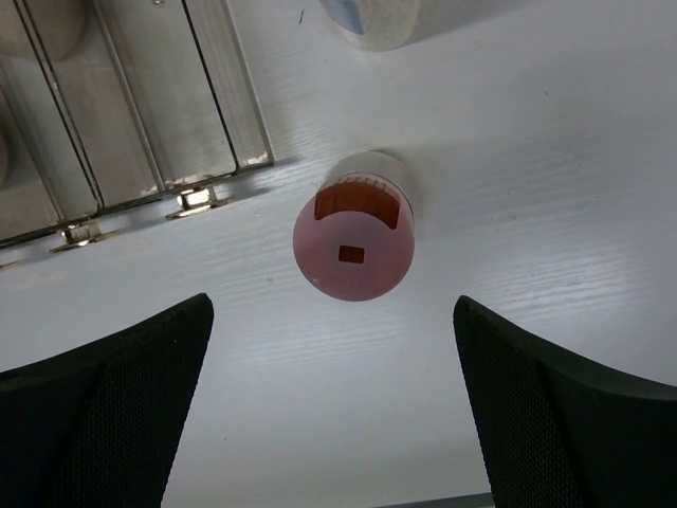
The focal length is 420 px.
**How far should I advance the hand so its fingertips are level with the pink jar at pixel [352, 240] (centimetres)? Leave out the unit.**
2.2

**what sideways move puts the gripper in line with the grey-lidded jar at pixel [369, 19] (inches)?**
right by 0.6

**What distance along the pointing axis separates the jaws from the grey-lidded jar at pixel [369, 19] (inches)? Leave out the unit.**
4.3

